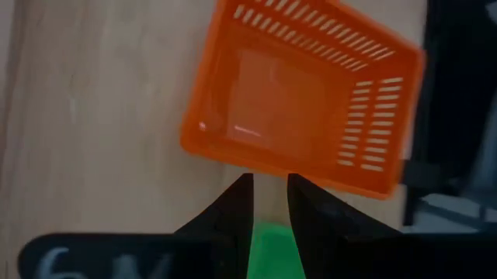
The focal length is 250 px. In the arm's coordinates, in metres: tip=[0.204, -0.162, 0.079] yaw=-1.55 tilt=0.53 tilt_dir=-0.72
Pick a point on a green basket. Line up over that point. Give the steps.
Green basket: pixel (267, 248)
Where the gripper would land: (219, 170)
Error right in the image ≈ 0.044 m
Error up in the image ≈ -0.068 m
Image right, in the arm's axes = (cos(yaw), sin(yaw)) = (cos(-1.55), sin(-1.55)) = (0.021, -1.000)
Image up, in the arm's axes = (-sin(yaw), cos(yaw)) = (1.000, 0.021)
Move = error right * image right + error up * image up = 0.044 * (0.021, -1.000) + (-0.068) * (1.000, 0.021) = (-0.067, -0.045) m
New position = tip + move = (0.204, -0.162) + (-0.067, -0.045) = (0.137, -0.207) m
Length of the move = sqrt((-0.067)^2 + (-0.045)^2) = 0.081 m
Lined up before moving (within 0.02 m)? 0.081 >= 0.02, so no
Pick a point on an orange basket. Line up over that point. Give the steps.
Orange basket: pixel (302, 101)
Where the gripper would land: (219, 170)
Error right in the image ≈ 0.073 m
Error up in the image ≈ 0.058 m
Image right, in the arm's axes = (cos(yaw), sin(yaw)) = (cos(-1.55), sin(-1.55)) = (0.021, -1.000)
Image up, in the arm's axes = (-sin(yaw), cos(yaw)) = (1.000, 0.021)
Move = error right * image right + error up * image up = 0.073 * (0.021, -1.000) + 0.058 * (1.000, 0.021) = (0.060, -0.072) m
New position = tip + move = (0.204, -0.162) + (0.060, -0.072) = (0.264, -0.234) m
Length of the move = sqrt(0.060^2 + (-0.072)^2) = 0.094 m
Lined up before moving (within 0.02 m)? 0.094 >= 0.02, so no
